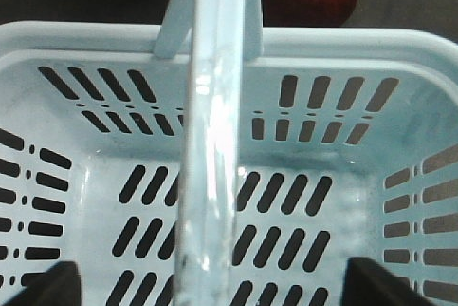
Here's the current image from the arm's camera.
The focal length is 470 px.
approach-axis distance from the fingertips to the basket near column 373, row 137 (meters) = 0.181
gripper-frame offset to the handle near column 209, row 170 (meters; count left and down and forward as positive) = [0.001, -0.033, 0.002]
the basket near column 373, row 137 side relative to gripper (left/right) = right
